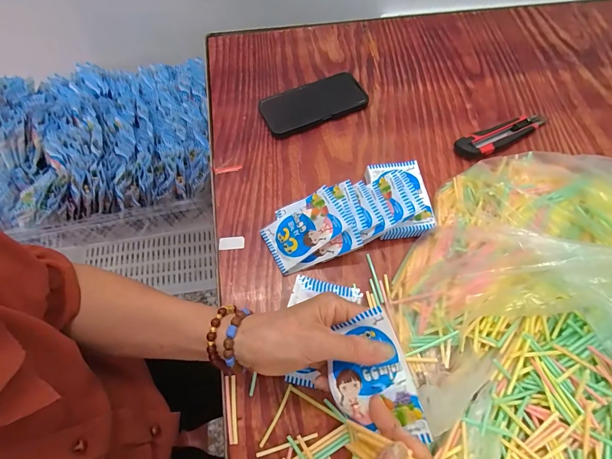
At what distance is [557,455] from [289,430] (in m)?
0.253

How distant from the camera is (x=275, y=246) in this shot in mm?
421

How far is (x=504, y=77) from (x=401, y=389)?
1.851 feet

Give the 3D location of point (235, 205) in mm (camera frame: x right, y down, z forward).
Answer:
(-98, -34, 462)

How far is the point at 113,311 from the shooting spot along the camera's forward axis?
0.296m

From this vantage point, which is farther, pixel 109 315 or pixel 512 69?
pixel 512 69

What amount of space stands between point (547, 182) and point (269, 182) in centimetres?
35.8

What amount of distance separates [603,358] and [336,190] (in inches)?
12.84

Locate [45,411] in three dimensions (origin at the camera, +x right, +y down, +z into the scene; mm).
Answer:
(-193, 135, 247)

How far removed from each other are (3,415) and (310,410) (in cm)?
24.7

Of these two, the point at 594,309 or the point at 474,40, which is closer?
the point at 594,309

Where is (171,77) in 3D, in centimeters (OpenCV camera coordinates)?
(-26.8, -30.2, 66.2)

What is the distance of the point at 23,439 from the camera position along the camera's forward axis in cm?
22.5

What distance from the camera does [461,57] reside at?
59.4 centimetres

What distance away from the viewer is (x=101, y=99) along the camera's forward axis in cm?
63.7

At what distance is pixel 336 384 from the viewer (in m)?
0.274

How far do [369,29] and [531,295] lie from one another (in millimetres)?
562

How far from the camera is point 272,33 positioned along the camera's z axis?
62.7 centimetres

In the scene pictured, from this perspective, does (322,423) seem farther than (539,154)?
No

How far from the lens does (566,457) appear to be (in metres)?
0.316

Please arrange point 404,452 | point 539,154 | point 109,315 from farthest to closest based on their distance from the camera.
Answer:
point 539,154
point 109,315
point 404,452

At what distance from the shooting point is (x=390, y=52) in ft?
1.968

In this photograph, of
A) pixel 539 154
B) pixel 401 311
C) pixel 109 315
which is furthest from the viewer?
pixel 539 154
